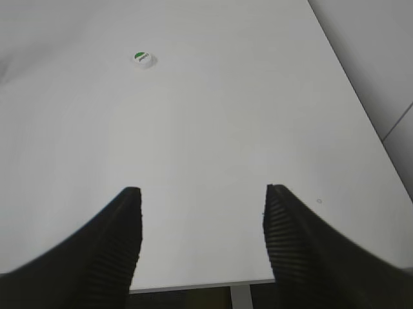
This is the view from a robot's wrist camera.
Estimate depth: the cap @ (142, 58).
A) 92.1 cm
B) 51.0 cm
B
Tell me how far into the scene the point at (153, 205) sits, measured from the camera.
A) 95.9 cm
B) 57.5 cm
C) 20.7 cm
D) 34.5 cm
D
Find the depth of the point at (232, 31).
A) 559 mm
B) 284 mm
A
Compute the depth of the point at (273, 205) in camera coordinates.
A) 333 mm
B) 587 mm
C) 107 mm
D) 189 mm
C
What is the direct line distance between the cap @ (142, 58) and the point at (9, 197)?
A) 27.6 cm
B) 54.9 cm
A
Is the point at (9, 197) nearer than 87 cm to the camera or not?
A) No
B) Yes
B
